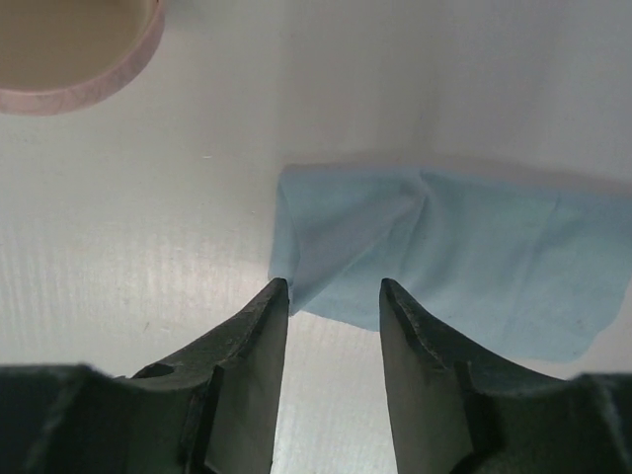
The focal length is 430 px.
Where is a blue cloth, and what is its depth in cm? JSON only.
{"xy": [513, 257], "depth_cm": 16.0}
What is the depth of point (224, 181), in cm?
15.4
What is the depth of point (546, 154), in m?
0.149
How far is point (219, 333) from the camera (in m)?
0.094
